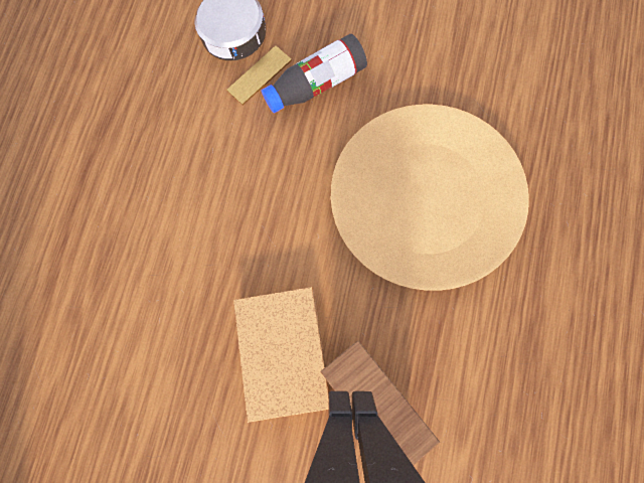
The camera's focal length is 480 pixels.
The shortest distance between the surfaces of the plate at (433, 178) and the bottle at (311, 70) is 6 cm.
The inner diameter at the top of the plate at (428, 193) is 22 cm.
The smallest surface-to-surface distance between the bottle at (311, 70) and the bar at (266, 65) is 2 cm.
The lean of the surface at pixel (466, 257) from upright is 69 degrees.
